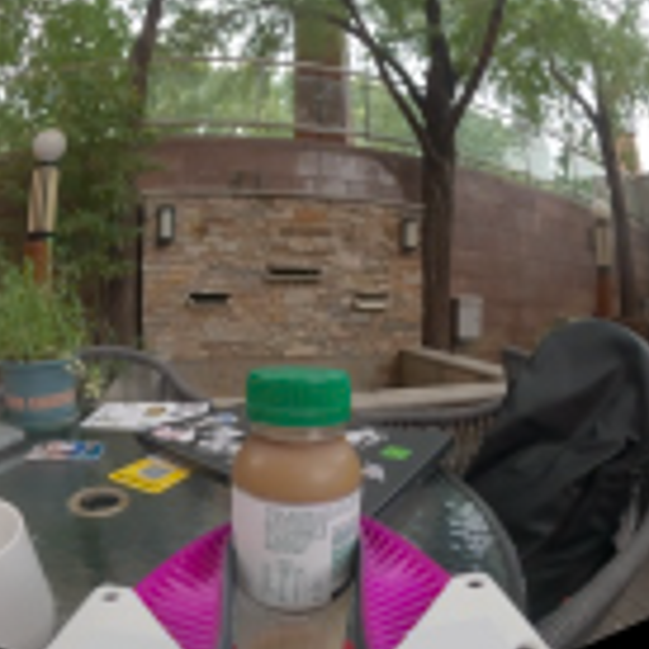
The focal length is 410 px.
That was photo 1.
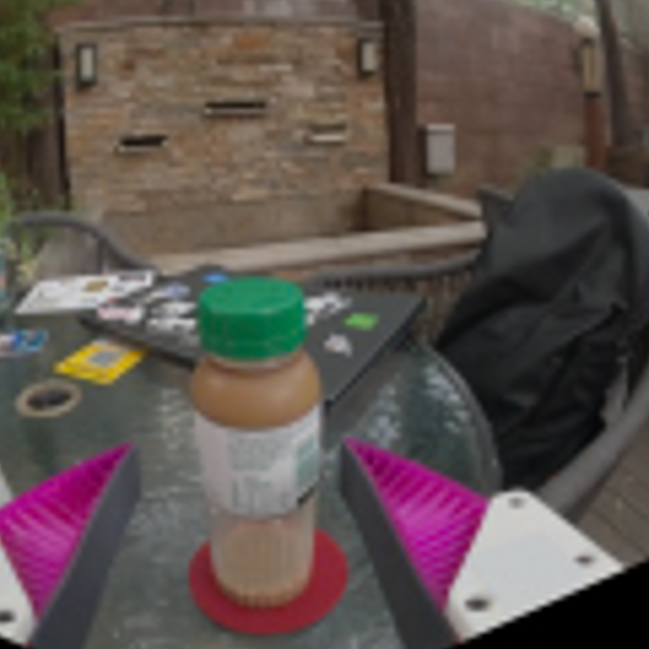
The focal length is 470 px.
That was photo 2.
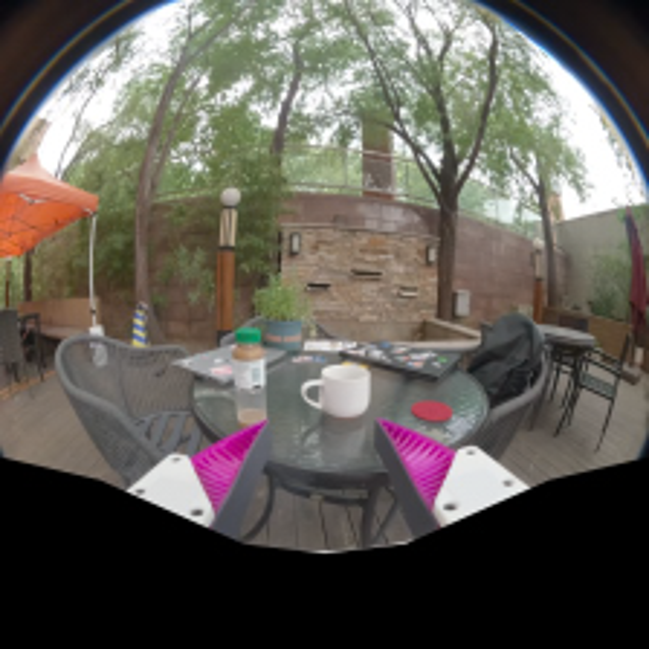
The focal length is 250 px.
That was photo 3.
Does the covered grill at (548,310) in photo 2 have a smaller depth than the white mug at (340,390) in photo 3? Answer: no
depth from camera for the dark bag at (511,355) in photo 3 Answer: 70cm
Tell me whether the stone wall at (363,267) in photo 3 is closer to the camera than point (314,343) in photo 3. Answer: no
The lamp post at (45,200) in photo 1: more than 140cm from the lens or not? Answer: yes
